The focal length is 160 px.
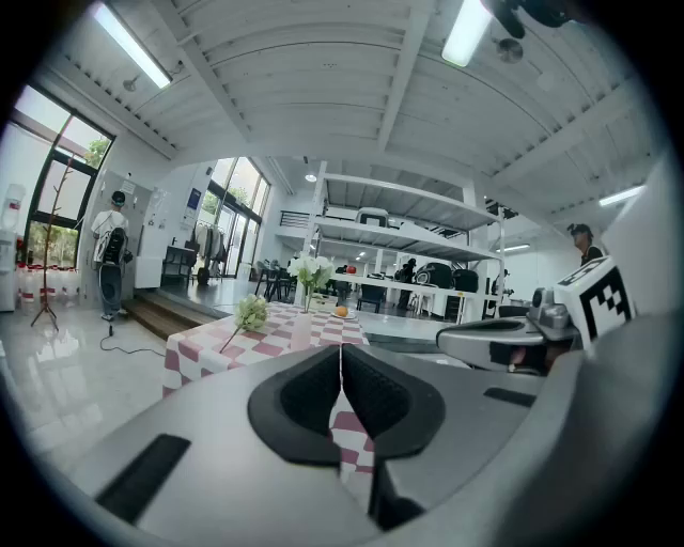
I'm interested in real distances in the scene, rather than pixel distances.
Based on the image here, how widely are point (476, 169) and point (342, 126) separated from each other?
210.1 cm

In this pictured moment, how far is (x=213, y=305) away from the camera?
199.1 cm

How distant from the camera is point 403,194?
139.7cm

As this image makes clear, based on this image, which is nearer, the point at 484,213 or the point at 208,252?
the point at 484,213

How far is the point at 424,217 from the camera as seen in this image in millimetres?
1785

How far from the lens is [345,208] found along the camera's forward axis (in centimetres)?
188.1

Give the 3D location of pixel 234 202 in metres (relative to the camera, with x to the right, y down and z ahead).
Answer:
(-3.120, -1.961, 4.092)

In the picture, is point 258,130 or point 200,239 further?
point 200,239

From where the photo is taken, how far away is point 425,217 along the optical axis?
178.0cm

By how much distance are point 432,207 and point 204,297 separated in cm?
350.7

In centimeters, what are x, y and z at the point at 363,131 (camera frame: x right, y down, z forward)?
(32.0, -181.1, 174.5)

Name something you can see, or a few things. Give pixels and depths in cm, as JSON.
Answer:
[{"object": "vase", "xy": [300, 332], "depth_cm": 44.4}]

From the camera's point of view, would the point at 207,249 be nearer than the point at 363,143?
No

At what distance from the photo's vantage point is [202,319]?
1.60 meters

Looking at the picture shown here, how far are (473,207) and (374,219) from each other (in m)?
1.07

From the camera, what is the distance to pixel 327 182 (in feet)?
4.59

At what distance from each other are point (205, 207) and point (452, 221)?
16.478 feet

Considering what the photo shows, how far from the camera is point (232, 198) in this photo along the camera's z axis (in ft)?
13.04
